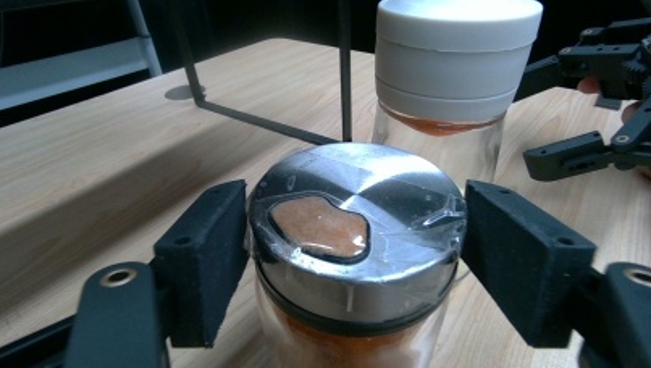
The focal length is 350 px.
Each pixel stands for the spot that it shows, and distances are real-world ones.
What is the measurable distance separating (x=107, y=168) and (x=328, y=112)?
0.20m

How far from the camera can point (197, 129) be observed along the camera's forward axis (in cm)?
32.5

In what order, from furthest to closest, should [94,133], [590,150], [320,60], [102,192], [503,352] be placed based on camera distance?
[320,60] → [94,133] → [102,192] → [590,150] → [503,352]

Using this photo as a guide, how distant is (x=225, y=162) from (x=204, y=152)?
26mm

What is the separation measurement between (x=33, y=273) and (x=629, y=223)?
35.2 cm

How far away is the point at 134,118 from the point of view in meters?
0.34

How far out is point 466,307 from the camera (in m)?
0.17

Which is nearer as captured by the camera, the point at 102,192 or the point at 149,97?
the point at 102,192

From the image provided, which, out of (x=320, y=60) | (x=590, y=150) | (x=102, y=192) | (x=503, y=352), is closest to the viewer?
(x=503, y=352)

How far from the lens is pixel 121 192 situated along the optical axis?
250 millimetres

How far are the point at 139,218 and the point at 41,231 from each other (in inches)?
2.36

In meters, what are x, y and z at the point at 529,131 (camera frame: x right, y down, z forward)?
(0.178, -0.046, 0.308)

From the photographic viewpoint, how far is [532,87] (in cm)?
25.1

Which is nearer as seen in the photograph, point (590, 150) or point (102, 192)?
point (590, 150)

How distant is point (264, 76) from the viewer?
427 millimetres

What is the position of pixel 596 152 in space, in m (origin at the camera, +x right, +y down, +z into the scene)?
(0.149, -0.017, 0.194)

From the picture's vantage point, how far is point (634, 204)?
22.9cm

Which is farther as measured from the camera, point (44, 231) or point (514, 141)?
point (514, 141)

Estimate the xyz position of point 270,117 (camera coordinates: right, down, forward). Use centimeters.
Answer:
(-5.4, -6.5, 34.0)

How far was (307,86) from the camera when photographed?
0.40 m

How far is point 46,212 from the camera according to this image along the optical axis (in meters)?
0.23

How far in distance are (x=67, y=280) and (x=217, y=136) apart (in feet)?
0.54

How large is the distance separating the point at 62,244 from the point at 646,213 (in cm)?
36.4
